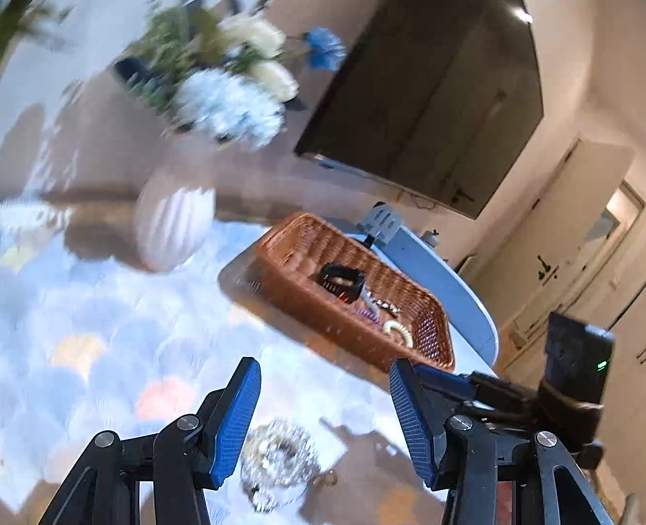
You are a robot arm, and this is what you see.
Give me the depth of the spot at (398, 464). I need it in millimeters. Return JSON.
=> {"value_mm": 262}
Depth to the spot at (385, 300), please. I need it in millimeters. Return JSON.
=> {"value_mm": 489}
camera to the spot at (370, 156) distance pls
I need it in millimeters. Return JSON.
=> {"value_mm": 453}
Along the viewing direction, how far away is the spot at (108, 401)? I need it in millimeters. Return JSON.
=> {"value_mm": 177}
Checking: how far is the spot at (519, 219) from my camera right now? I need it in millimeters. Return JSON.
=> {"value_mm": 1980}
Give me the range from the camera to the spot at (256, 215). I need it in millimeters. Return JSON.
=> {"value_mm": 496}
